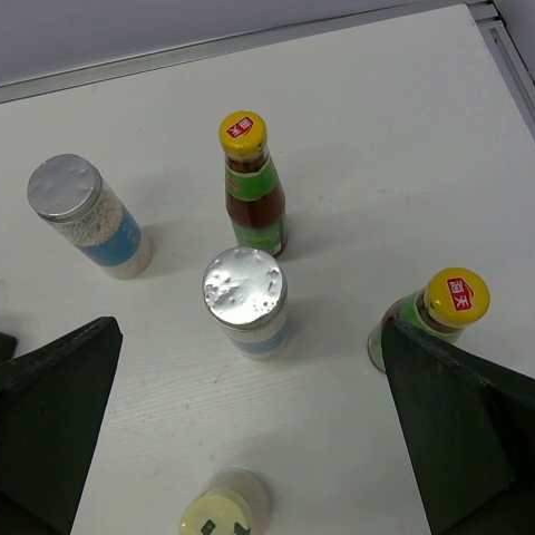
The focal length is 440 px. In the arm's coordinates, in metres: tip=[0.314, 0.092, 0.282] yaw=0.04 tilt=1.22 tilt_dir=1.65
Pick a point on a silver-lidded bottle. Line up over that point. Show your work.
Silver-lidded bottle: pixel (69, 194)
Where the gripper would land: (284, 394)
Offset right in the picture ≈ -0.157 m
Offset up in the picture ≈ 0.138 m
Picture right, in the arm's axes = (cos(yaw), sin(yaw)) = (cos(0.04), sin(0.04)) = (0.999, 0.040)
Picture up, in the arm's axes = (-sin(yaw), cos(yaw)) = (-0.040, 0.999)
Move = offset right × picture right + offset up × picture up = -0.157 × (0.999, 0.040) + 0.138 × (-0.040, 0.999) = (-0.162, 0.132) m
Goal = tip + move = (0.314, 0.092) + (-0.162, 0.132) = (0.152, 0.224) m
Length of the move = √((-0.162)² + 0.132²) = 0.209 m
Lined up before the move (within 0.02 m)? 0.209 ≥ 0.02, so no
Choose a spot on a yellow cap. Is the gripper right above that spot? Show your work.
Yellow cap: pixel (456, 298)
Where the gripper would land: (284, 394)
Offset right in the picture ≈ 0.102 m
Offset up in the picture ≈ 0.035 m
Picture right, in the arm's axes = (cos(yaw), sin(yaw)) = (cos(0.04), sin(0.04)) = (0.999, 0.040)
Picture up, in the arm's axes = (-sin(yaw), cos(yaw)) = (-0.040, 0.999)
Move = offset right × picture right + offset up × picture up = 0.102 × (0.999, 0.040) + 0.035 × (-0.040, 0.999) = (0.100, 0.039) m
Goal = tip + move = (0.314, 0.092) + (0.100, 0.039) = (0.414, 0.131) m
Length of the move = √(0.100² + 0.039²) = 0.107 m
Lined up (within 0.02 m)? 0.107 ≥ 0.02, so no
